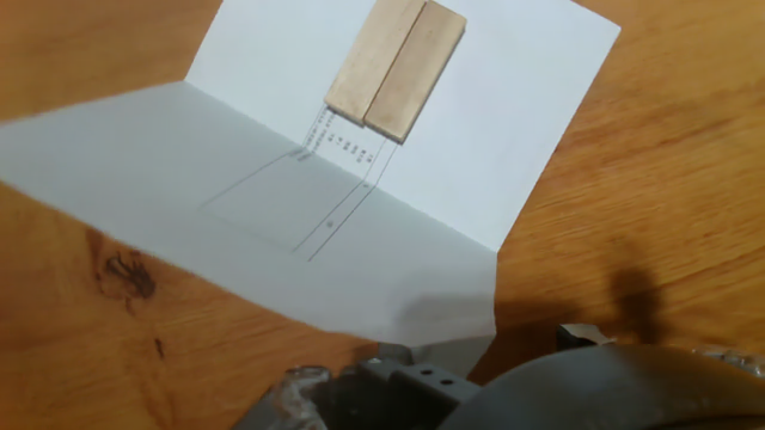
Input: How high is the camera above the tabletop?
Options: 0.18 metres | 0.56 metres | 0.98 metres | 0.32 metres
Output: 0.32 metres
